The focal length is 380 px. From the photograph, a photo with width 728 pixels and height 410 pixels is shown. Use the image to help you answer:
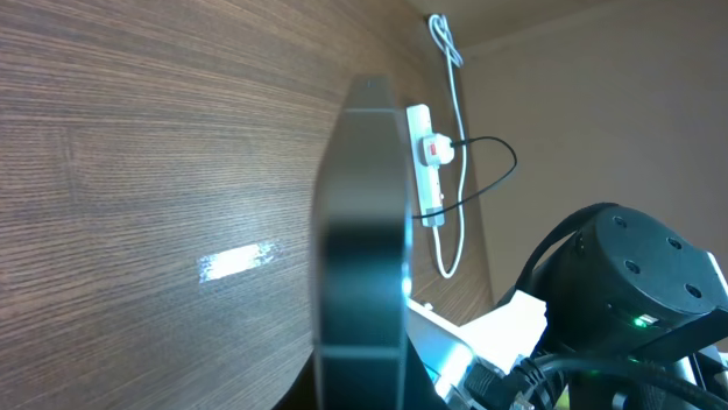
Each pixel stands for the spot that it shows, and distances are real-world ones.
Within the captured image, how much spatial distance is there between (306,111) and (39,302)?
0.27 metres

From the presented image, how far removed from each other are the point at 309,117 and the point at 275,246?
0.473ft

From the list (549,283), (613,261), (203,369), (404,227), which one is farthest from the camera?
(203,369)

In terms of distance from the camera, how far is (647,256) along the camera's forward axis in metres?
0.16

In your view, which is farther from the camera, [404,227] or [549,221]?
[549,221]

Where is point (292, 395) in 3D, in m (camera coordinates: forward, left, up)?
(0.063, 0.012, -0.032)

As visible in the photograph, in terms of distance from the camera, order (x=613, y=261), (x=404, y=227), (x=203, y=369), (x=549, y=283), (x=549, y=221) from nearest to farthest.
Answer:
1. (x=404, y=227)
2. (x=613, y=261)
3. (x=549, y=283)
4. (x=203, y=369)
5. (x=549, y=221)

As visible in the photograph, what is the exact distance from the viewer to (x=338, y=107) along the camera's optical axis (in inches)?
17.58

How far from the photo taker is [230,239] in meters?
0.29

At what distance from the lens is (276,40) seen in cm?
36.5

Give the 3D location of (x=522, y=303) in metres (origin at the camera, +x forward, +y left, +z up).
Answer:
(0.179, -0.076, -0.047)

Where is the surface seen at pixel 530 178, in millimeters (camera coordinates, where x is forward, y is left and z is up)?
(933, -415, 65)

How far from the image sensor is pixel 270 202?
331 mm

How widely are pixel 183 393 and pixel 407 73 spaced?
1.861 ft

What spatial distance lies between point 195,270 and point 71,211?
8.2cm

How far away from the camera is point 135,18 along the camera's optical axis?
0.25 m

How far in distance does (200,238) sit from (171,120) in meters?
0.08

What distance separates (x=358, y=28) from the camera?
515 mm

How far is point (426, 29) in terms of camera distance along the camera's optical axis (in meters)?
0.78

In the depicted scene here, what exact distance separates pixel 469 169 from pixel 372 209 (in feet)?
3.08

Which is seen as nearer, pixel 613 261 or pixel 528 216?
pixel 613 261

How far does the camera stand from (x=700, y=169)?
776 millimetres

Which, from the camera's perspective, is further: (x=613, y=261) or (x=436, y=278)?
(x=436, y=278)
